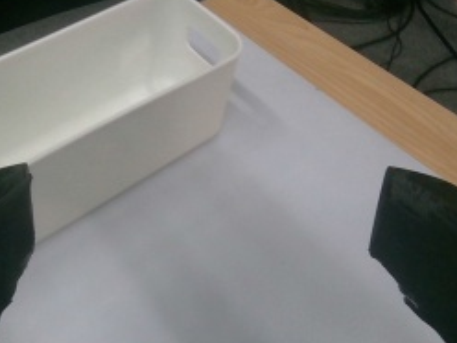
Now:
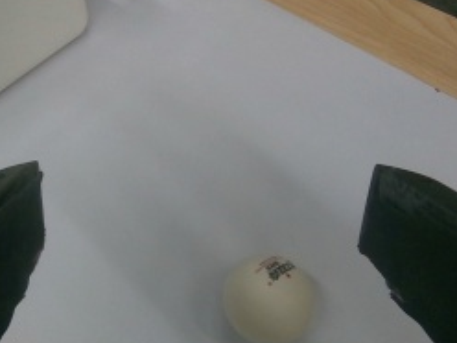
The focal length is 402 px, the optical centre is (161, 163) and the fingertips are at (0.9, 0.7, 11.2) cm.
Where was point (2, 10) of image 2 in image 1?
[173, 121]
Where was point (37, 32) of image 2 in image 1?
[187, 136]
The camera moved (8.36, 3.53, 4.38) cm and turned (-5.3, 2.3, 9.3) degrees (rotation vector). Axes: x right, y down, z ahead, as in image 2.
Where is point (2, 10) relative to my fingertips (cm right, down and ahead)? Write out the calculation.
In image 1: (173, 121)
Lens distortion: small
Without the rotation = (173, 121) rotated by (5.3, -2.3, -9.3) degrees = (147, 83)
Parallax in x = 147 − 2 = 145 px
Pixels from centre = 147 − 161 = -14 px
Depth = (focal length × move right − pixels from centre × move ahead) ÷ parallax = (402 × 8.36 − (-14) × 4.38) ÷ 145 = (3360.72 − (-61.32)) ÷ 145 = 3422.04 ÷ 145 = 23.6 cm
Right of the camera = (x − centre x) × depth ÷ focal length = (2 − 161) × 23.6 ÷ 402 = -9.3 cm
Down from the camera = (y − centre y) × depth ÷ focal length = (10 − 163) × 23.6 ÷ 402 = -9.0 cm
Offset = (right, down, depth) − fingertips = (-9.3, -9.0, 23.6) − (0.9, 0.7, 11.2) = (-10.2, -9.7, 12.4) cm
Between the fingers? no
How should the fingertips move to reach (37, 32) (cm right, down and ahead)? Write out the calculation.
In image 1: (187, 136)
Lens distortion: small
Without the rotation = (187, 136) rotated by (5.3, -2.3, -9.3) degrees = (163, 96)
Parallax in x = 163 − 37 = 126 px
Pixels from centre = 163 − 161 = 2 px
Depth = (focal length × move right − pixels from centre × move ahead) ÷ parallax = (402 × 8.36 − 2 × 4.38) ÷ 126 = (3360.72 − 8.76) ÷ 126 = 3351.96 ÷ 126 = 26.6 cm
Right of the camera = (x − centre x) × depth ÷ focal length = (37 − 161) × 26.6 ÷ 402 = -8.2 cm
Down from the camera = (y − centre y) × depth ÷ focal length = (32 − 163) × 26.6 ÷ 402 = -8.7 cm
Offset = (right, down, depth) − fingertips = (-8.2, -8.7, 26.6) − (0.9, 0.7, 11.2) = (-9.1, -9.4, 15.4) cm
Between the fingers? no
